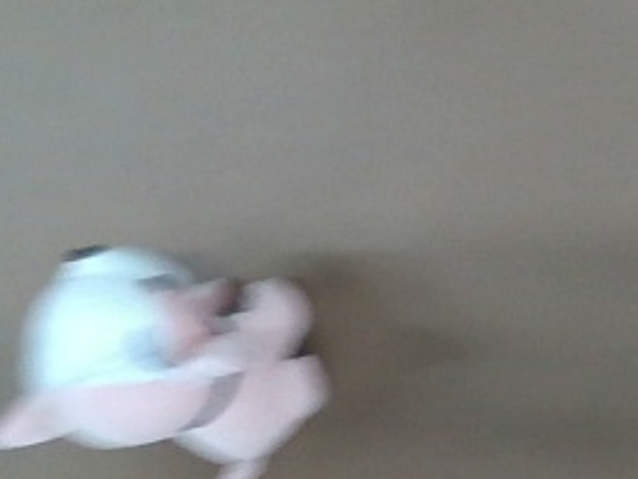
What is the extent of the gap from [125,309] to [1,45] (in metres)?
0.311

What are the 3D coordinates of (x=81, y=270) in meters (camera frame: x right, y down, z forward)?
(-0.128, 0.019, 0.562)

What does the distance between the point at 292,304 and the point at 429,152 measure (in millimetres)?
135

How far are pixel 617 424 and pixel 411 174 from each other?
203mm

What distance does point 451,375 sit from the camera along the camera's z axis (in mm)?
611

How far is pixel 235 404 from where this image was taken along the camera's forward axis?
0.596 metres

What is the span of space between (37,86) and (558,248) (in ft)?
1.326

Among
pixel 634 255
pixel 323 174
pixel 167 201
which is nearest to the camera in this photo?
pixel 634 255

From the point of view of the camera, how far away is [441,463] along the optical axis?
622 mm

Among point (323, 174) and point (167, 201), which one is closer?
point (323, 174)

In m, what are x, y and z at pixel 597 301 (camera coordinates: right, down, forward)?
(0.167, 0.036, 0.556)

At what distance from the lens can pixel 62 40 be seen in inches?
29.01

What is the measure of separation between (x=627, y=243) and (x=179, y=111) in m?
0.321

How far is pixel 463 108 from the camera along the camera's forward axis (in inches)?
23.16

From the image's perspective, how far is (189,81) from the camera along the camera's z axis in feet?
2.254

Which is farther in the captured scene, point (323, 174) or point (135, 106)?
point (135, 106)

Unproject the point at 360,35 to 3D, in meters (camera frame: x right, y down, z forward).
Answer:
(0.028, -0.125, 0.618)

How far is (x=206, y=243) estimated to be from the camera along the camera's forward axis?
695 mm

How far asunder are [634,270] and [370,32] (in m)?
0.220

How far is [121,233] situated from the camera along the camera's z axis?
73.3cm

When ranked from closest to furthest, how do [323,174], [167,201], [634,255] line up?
[634,255] < [323,174] < [167,201]

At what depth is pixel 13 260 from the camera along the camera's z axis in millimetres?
789
